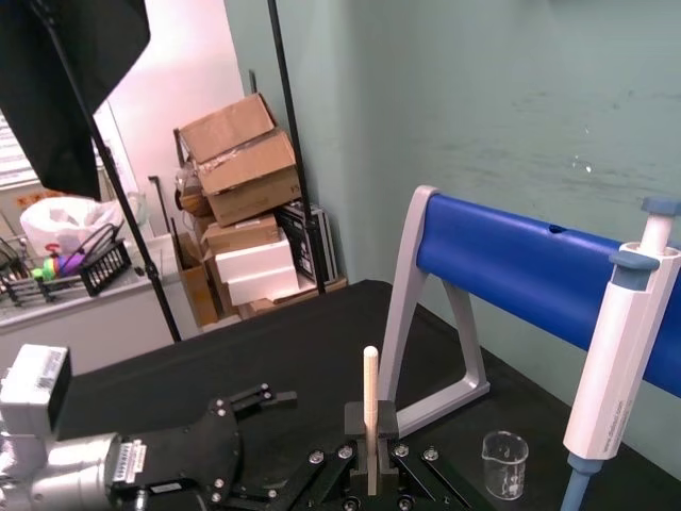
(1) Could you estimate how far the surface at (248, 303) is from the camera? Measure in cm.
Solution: Roughly 177.5 centimetres.
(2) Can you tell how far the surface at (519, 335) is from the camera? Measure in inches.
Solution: I'd say 36.7 inches.
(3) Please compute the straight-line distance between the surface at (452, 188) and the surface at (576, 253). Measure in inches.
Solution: The distance is about 29.7 inches.
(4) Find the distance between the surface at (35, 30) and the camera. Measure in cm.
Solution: About 89.4 centimetres.
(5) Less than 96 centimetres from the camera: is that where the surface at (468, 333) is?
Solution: yes
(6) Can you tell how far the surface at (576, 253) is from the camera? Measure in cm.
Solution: Approximately 26.1 centimetres.
